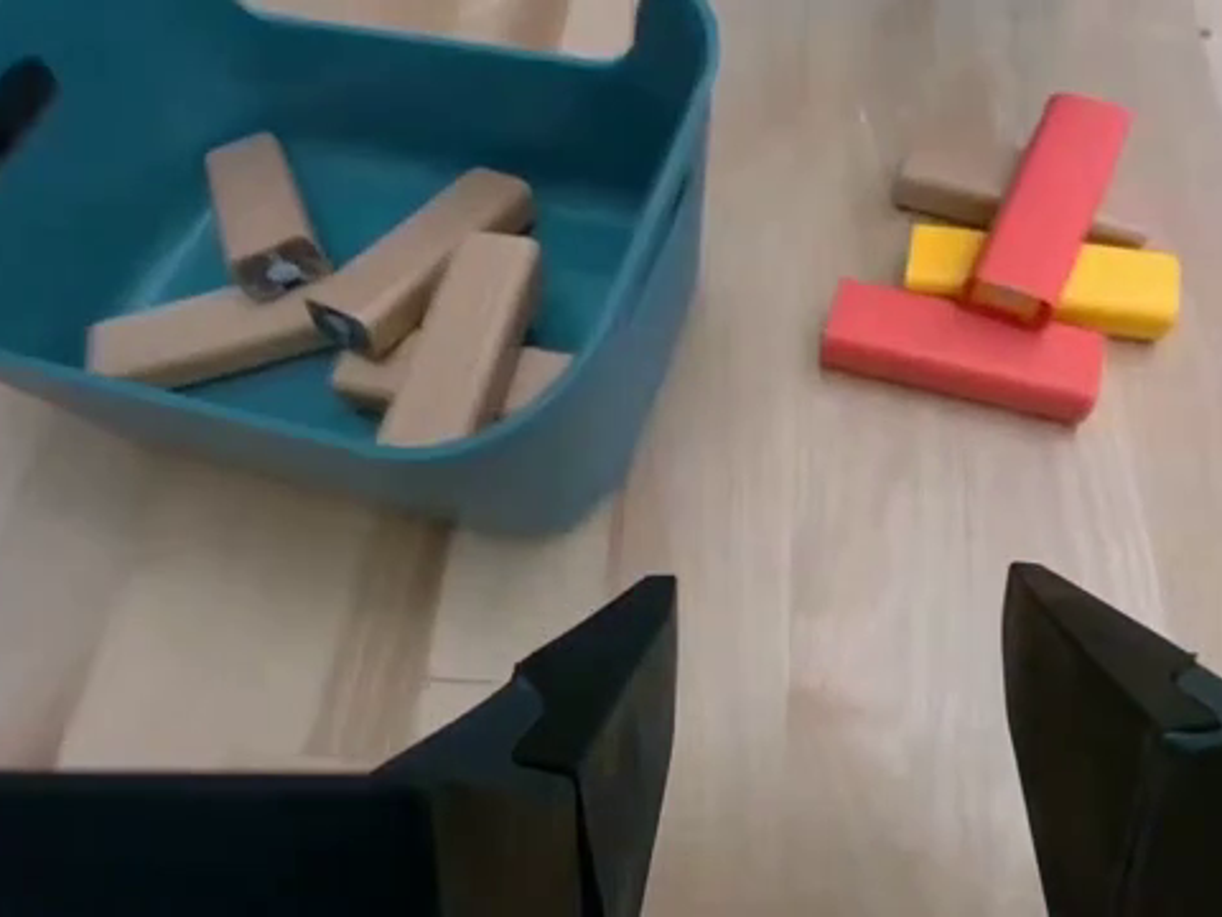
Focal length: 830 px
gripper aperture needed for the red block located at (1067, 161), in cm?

2.4 centimeters

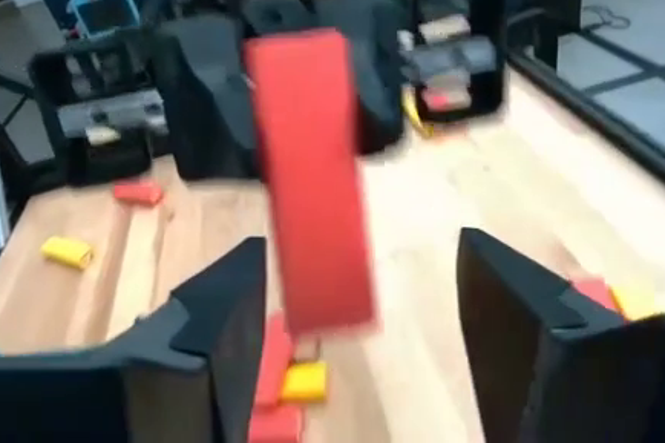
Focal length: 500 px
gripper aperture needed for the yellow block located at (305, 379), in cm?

3.0 centimeters

